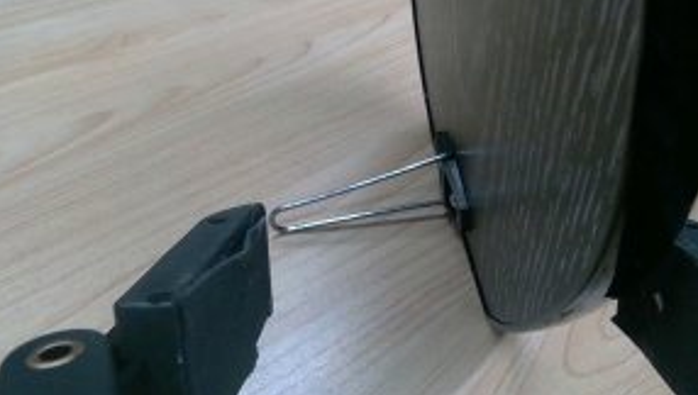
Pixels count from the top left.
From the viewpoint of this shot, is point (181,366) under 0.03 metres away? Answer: nope
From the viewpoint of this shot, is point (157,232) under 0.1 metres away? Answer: nope
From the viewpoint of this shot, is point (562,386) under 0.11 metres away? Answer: nope
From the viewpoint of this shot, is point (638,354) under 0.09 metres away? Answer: nope
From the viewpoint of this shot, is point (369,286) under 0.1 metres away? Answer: nope
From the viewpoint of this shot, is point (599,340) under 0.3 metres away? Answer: yep
